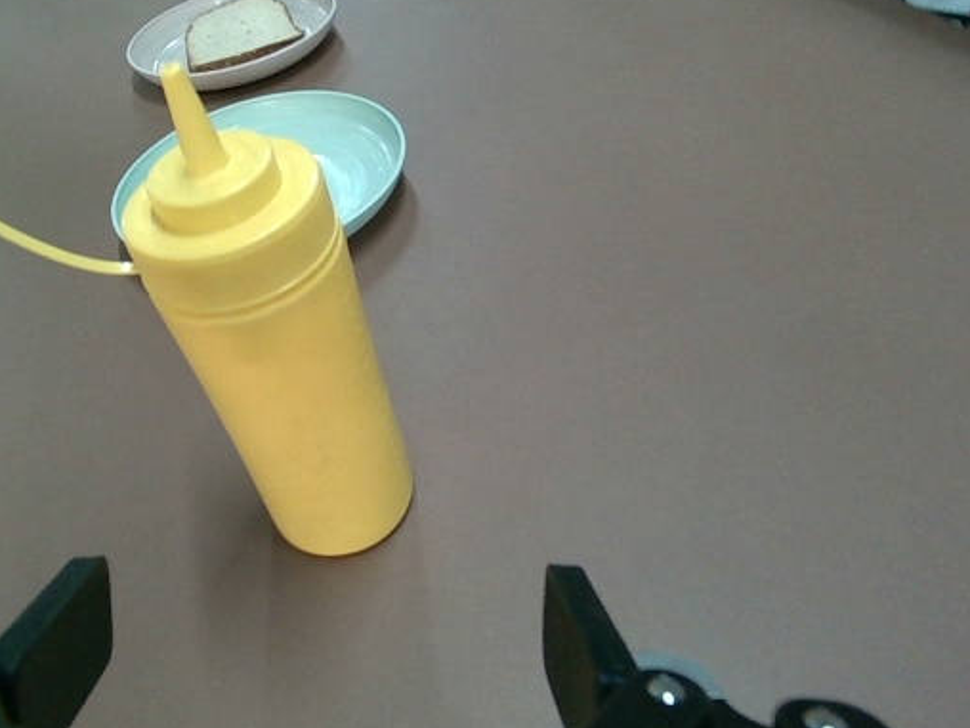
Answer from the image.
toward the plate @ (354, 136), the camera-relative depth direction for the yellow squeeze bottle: farther
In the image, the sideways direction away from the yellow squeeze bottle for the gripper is right.
